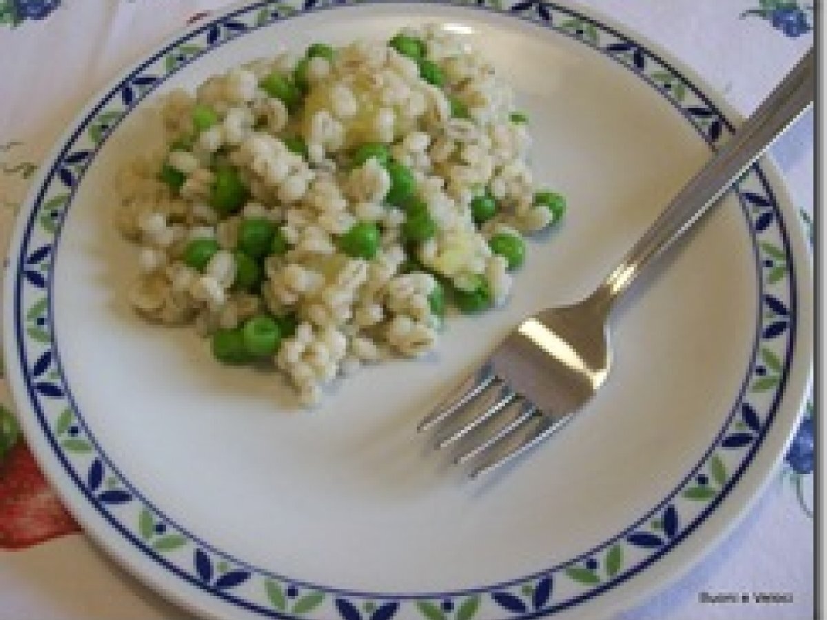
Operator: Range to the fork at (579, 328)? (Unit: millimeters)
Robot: ~515 millimeters.
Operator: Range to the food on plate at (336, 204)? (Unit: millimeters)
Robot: ~515 millimeters.
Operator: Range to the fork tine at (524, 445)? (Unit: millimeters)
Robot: ~488 millimeters.
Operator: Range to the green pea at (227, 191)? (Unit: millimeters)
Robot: ~528 millimeters.
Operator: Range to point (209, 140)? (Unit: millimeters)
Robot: ~524 millimeters.
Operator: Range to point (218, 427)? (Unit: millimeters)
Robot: ~498 millimeters.
